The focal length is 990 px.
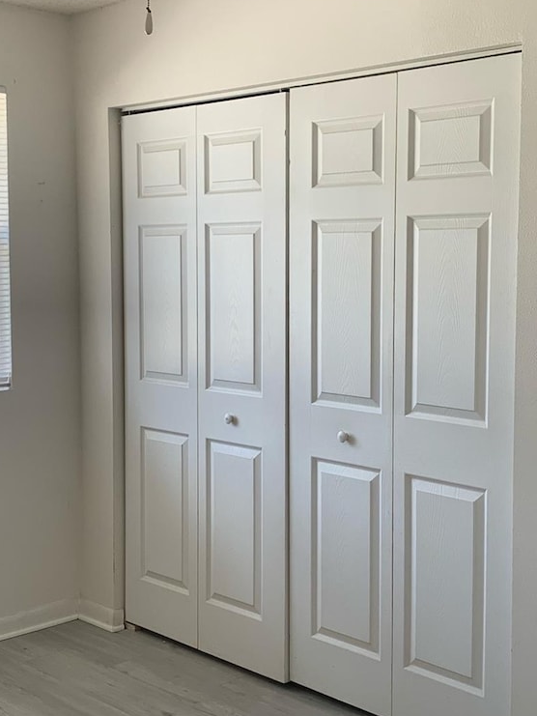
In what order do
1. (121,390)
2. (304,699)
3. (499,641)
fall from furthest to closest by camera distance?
(121,390) > (304,699) > (499,641)

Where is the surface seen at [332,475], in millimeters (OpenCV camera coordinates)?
(206, 378, 3175)

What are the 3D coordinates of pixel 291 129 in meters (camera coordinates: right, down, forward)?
(0.07, -0.73, 3.18)

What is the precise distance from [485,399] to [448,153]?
70cm

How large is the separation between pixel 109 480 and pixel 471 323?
1744 mm

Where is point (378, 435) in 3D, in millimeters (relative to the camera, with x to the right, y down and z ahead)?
(337, 237, 3037)

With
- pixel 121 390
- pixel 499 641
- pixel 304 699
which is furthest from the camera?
pixel 121 390

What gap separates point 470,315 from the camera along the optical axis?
279 cm

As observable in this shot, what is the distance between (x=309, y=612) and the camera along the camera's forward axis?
3.28 metres

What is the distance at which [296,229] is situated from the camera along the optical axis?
10.5ft

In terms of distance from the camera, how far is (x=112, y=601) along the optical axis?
3.92 metres

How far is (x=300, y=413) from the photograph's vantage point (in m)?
3.25

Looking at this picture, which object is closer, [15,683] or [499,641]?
[499,641]

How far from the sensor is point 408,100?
287cm

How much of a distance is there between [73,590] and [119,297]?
1.23 metres

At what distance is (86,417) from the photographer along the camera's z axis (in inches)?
157

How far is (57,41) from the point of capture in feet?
12.6

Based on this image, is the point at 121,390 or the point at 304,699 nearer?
the point at 304,699

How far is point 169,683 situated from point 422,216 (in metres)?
1.82

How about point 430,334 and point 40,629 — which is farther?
point 40,629

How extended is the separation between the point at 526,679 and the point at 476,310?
1017mm

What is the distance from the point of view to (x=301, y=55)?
10.1 ft

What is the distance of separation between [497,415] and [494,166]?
686mm
